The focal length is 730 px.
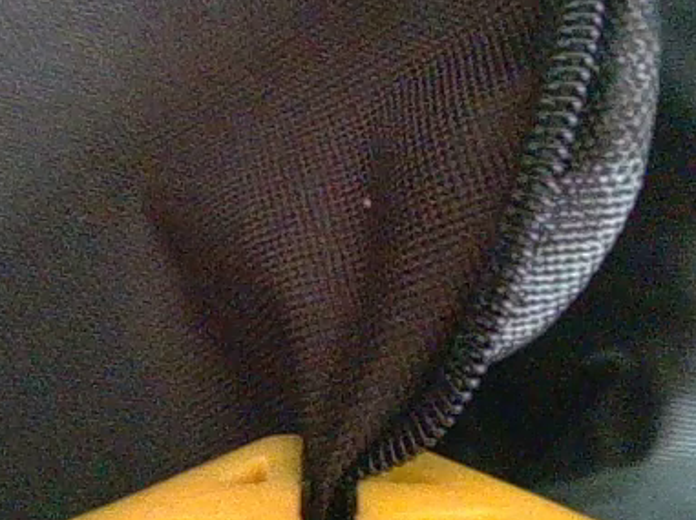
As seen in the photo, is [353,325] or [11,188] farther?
[11,188]

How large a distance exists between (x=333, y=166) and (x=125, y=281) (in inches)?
1.65

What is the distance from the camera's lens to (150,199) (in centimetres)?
11.1

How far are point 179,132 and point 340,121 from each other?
0.03m

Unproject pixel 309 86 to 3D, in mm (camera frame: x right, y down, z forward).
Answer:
(-5, -24, 98)

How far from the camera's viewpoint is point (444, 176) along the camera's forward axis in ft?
0.26

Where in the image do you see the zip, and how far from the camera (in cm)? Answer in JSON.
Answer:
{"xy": [565, 95], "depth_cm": 7.2}

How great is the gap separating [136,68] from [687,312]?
85 millimetres

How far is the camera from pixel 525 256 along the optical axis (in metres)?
0.07

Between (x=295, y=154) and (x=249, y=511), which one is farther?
(x=295, y=154)

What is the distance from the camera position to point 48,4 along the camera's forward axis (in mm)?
111

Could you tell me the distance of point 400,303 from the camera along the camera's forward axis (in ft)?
0.27

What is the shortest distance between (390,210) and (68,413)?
2.66 inches

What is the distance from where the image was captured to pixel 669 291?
0.305ft

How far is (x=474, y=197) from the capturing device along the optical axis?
0.08 meters

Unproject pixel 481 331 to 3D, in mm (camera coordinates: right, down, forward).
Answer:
(14, 7, 76)

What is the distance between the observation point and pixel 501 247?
0.244ft
